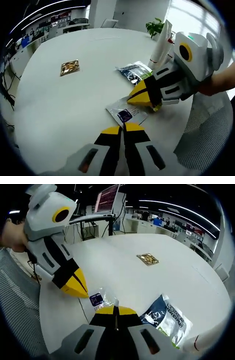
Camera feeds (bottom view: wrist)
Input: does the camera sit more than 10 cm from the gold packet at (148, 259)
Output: yes
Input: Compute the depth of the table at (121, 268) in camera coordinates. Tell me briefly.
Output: That's 20.7 cm.
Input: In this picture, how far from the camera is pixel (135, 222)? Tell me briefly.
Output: I'd say 297.3 cm.
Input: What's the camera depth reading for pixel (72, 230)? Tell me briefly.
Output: Roughly 132.9 cm.
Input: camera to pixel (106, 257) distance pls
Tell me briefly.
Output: Approximately 24.6 cm.
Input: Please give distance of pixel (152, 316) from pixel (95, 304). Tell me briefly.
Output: Around 10.3 cm, point to point.
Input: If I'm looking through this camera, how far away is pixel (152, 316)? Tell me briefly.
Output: Estimated at 10.7 cm.
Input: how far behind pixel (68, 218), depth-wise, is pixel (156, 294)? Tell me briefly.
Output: Pixel (156, 294) is farther by 6.4 cm.
